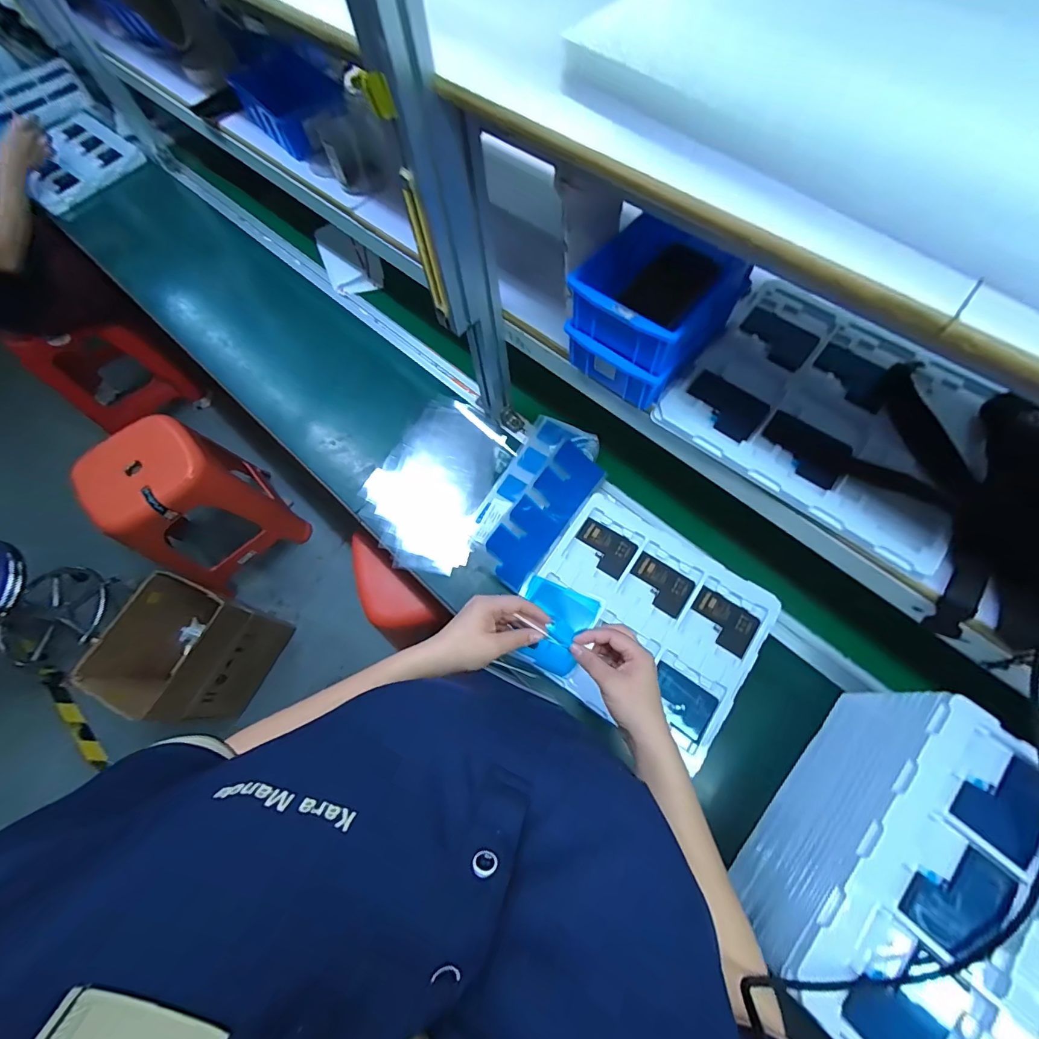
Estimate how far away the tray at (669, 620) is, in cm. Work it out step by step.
Endpoints: (542, 562), (738, 693)
Real size ~ 34.8 cm
Apparent size = sqrt((738 - 542)**2 + (693 - 562)**2) = 236 px
Focal length ~ 440 px
Distance = focal length * real size / apparent size = 440 * 34.8 / 236 = 64.9 cm
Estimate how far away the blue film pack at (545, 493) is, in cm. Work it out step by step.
Endpoints: (594, 436), (492, 572)
Real size ~ 27.7 cm
Apparent size = sqrt((594 - 492)**2 + (572 - 436)**2) = 170 px
Distance = focal length * real size / apparent size = 440 * 27.7 / 170 = 71.7 cm
